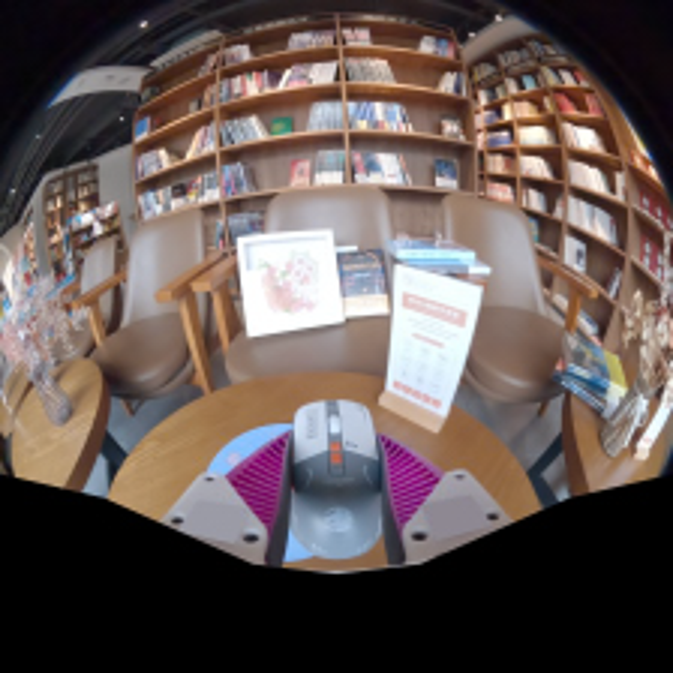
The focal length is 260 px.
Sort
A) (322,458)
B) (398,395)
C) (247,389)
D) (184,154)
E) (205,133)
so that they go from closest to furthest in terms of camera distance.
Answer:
(322,458) < (398,395) < (247,389) < (205,133) < (184,154)

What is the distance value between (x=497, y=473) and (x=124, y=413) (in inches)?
59.62

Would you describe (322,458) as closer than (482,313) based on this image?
Yes

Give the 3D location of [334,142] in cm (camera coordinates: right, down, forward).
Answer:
(-1.2, -139.6, 152.9)

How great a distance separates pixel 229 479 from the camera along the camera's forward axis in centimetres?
9.4

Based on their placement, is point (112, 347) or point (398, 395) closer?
point (398, 395)

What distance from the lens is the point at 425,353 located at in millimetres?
318

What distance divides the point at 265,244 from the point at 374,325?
39.7cm

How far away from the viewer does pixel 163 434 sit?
33.3 cm

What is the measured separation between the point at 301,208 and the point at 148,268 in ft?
2.279

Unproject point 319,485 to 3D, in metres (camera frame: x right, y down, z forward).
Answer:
(-0.008, 0.073, 0.113)

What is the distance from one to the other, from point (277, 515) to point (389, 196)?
203.8cm

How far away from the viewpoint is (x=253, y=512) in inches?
2.95

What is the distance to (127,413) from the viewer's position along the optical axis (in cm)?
96.2

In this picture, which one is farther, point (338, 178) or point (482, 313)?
point (338, 178)

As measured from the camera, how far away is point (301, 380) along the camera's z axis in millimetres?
448

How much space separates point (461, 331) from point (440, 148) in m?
1.945

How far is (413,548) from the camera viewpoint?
55 millimetres

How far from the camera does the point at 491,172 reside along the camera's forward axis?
2.439 m

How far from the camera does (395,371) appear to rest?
0.368 metres

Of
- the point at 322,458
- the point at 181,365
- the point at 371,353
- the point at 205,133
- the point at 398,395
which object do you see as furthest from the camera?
the point at 205,133

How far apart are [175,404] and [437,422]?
1.188 metres

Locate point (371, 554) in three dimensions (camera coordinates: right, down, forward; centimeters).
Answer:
(3.7, 23.4, 20.4)
